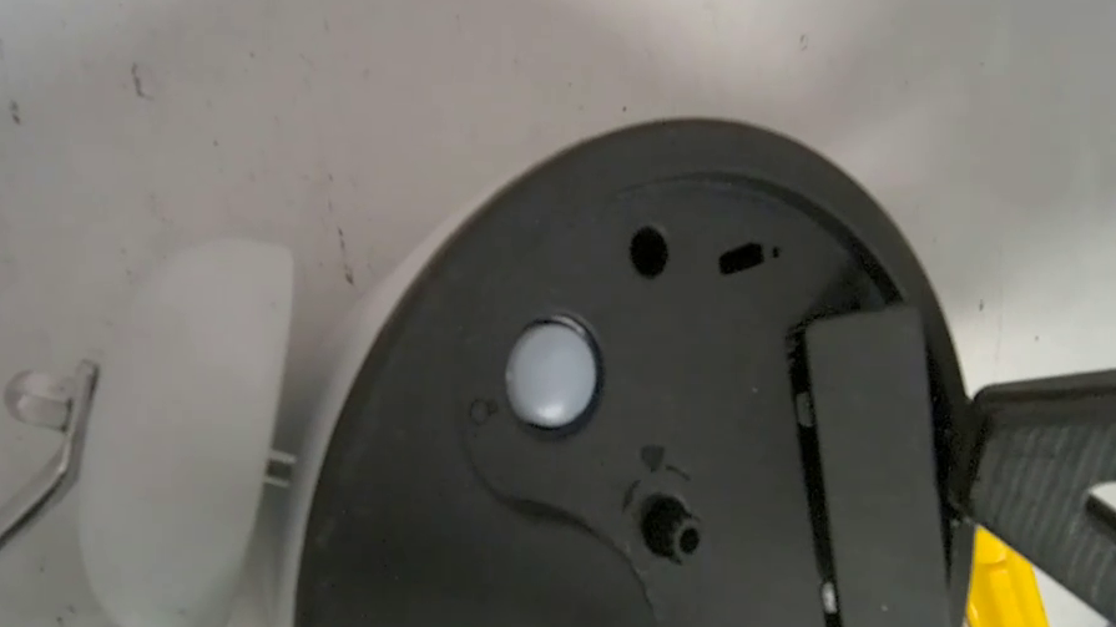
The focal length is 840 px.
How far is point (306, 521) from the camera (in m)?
0.098
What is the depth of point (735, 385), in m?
0.125
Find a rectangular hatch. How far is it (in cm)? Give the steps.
Pixel: (867, 491)
Endpoints: (822, 498), (938, 484)
Span in pixels = sqrt((938 - 822)^2 + (498 - 484)^2) = 117 px
Actual span ≈ 1.8 cm
Distance = focal length * actual span / span in pixels = 840 * 1.8 / 117 = 12.9 cm
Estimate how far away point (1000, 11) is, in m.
0.238
